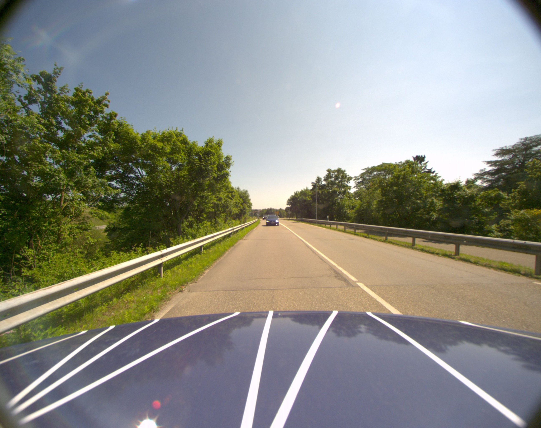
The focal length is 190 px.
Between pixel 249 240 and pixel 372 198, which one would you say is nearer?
pixel 249 240

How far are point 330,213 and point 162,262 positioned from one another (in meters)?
35.0

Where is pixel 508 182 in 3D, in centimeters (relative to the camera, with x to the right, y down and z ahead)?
(5178, -735, 4160)

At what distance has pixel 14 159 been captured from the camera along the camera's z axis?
5.83 metres

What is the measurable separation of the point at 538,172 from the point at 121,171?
47.6m

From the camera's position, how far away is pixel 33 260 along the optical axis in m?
6.41

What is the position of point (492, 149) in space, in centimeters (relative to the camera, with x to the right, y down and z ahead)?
(5306, -1590, 4554)

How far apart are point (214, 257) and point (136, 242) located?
9.20 meters

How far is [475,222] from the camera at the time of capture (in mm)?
11683

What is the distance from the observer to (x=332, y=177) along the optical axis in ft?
135

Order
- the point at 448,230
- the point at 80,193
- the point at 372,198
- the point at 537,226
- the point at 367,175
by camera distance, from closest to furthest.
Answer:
the point at 80,193 → the point at 448,230 → the point at 537,226 → the point at 372,198 → the point at 367,175

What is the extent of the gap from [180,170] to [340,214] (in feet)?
87.4

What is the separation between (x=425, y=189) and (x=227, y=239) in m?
17.5

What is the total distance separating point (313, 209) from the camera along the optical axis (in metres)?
50.4

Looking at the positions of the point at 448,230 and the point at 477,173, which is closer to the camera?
the point at 448,230

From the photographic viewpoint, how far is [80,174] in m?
6.52

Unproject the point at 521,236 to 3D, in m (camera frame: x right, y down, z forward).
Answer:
(17.72, 1.40, 13.48)

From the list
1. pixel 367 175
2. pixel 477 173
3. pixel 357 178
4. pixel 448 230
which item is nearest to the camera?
pixel 448 230

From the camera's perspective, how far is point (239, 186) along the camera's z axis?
5361 cm

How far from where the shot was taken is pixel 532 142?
4198 cm

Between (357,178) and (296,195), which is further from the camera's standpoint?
(357,178)

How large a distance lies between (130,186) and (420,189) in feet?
71.7

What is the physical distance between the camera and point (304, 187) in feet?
192
